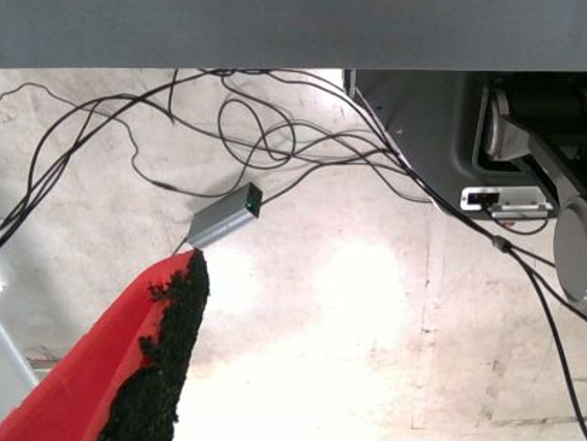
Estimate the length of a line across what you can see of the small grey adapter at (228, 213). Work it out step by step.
Physical span ≈ 24.0 cm
Edge pixels: (185, 238), (262, 194)
Span in the image = √((262 − 185)² + (238 − 194)²) = 89 px
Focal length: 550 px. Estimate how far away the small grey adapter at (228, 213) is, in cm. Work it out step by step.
Depth = focal length × physical span / span in the image = 550 × 24.0 / 89 = 148.3 cm
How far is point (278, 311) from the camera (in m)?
1.792
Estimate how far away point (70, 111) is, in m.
1.271
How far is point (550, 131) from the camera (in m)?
0.834
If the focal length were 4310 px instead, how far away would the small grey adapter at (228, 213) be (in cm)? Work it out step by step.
Depth = focal length × physical span / span in the image = 4310 × 24.0 / 89 = 1162.2 cm
